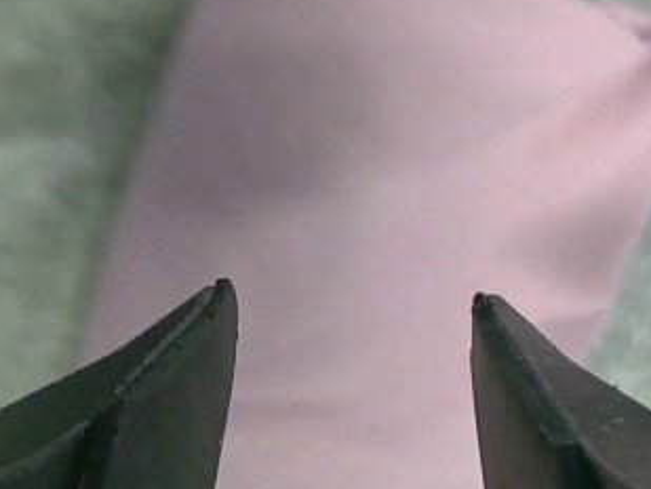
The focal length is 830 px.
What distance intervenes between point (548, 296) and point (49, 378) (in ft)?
0.58

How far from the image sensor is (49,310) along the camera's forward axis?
21.9cm

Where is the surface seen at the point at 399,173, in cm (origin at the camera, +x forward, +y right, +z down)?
(25.0, 2.3, -2.2)

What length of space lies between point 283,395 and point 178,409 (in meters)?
0.15

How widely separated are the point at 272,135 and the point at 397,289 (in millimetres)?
68

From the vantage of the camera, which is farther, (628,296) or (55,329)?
(628,296)

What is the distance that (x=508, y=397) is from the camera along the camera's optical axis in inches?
4.30

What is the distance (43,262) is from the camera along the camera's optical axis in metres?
0.21

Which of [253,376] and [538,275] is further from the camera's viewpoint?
[538,275]

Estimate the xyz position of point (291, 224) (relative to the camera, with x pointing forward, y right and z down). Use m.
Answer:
(0.246, -0.010, -0.006)

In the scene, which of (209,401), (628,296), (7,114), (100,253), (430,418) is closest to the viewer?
(209,401)

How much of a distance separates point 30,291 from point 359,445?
0.401 feet

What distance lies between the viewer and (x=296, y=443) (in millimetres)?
266

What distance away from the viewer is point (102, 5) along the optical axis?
196 millimetres

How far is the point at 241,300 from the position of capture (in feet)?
0.80

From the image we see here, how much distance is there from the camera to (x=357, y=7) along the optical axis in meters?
0.23

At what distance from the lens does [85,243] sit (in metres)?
0.22

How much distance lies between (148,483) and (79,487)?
23 mm

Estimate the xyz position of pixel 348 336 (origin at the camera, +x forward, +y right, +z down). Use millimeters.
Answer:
(264, 8, 29)

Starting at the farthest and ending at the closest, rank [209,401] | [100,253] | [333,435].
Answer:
[333,435] > [100,253] > [209,401]

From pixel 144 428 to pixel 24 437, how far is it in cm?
1.7

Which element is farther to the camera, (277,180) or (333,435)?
(333,435)

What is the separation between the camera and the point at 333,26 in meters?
0.23
